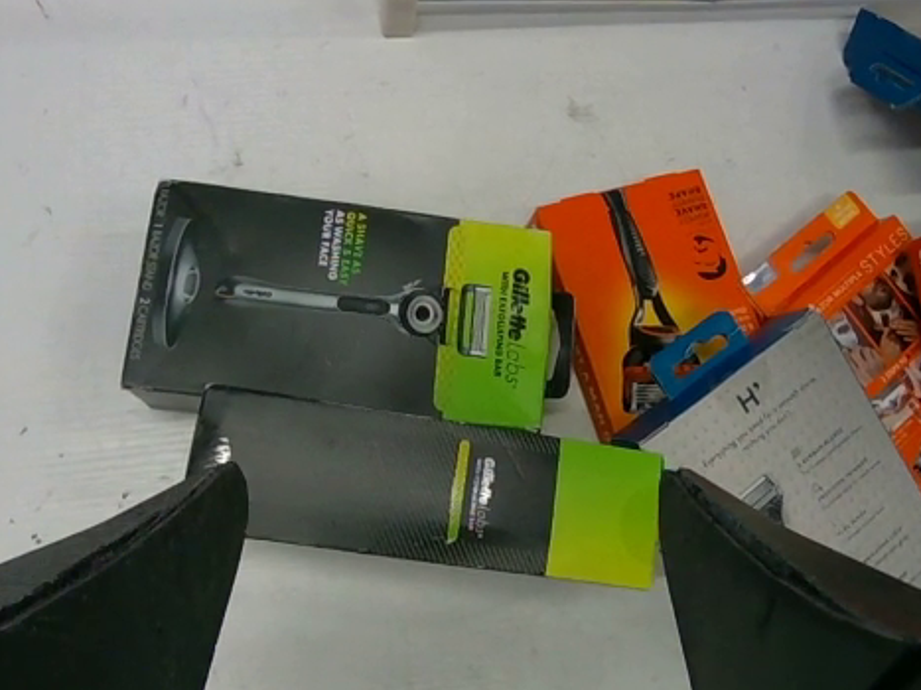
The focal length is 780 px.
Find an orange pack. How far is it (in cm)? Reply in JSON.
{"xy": [645, 259], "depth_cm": 40.7}
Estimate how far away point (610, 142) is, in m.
0.445
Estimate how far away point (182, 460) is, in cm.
37.3
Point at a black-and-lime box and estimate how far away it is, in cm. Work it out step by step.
Position in the image: (284, 294)
Edge pixels: (139, 290), (570, 344)
Apparent size = √((570 − 139)² + (344 − 290)²) = 434 px
Actual size ≈ 19.7 cm
Distance = focal length × actual size / apparent size = 780 × 19.7 / 434 = 35.4 cm
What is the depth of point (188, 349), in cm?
33.0
